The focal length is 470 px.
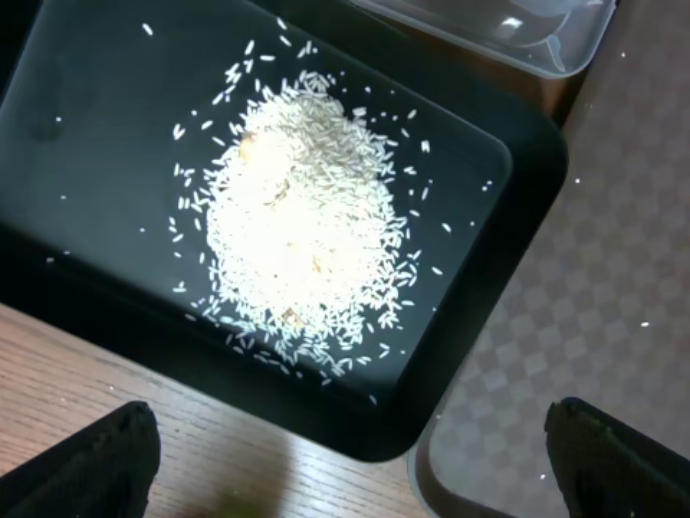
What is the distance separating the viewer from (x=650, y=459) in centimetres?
6.7

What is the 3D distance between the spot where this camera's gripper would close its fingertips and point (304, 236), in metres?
0.162

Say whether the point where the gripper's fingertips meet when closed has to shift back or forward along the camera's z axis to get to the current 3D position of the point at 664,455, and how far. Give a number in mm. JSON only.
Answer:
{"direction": "back", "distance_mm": 28}

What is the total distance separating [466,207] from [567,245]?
0.061 m

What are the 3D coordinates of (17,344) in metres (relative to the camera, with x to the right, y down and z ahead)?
(-0.181, 0.047, 0.258)

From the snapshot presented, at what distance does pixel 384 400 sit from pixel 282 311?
7.8 centimetres

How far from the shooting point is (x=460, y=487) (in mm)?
279

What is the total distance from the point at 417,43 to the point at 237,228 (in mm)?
126

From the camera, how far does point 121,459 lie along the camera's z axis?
0.081 meters

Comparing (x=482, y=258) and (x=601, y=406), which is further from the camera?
(x=601, y=406)

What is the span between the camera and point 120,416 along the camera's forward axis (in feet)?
0.272

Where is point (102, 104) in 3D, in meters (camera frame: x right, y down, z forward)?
(-0.123, -0.078, 0.237)

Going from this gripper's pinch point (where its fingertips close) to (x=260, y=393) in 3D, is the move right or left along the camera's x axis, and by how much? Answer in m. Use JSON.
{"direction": "left", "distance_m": 0.044}

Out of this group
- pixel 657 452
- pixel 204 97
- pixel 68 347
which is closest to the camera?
pixel 657 452

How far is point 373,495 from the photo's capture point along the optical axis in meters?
0.282

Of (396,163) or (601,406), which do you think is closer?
(396,163)

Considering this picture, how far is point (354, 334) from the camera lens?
10.27 inches

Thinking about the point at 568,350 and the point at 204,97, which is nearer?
the point at 204,97

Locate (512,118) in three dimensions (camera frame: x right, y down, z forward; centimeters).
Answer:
(8.0, -6.7, 22.3)

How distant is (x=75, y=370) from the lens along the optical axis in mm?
262

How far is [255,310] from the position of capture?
0.256 m

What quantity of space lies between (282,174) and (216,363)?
0.106 metres

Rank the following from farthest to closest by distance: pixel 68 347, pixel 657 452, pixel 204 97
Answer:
pixel 68 347
pixel 204 97
pixel 657 452

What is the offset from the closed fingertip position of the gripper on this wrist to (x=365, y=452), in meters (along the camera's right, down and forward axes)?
(0.010, 0.064, 0.140)

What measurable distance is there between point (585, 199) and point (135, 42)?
249 mm

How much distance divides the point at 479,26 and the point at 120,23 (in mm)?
180

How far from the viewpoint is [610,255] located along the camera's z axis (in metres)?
0.259
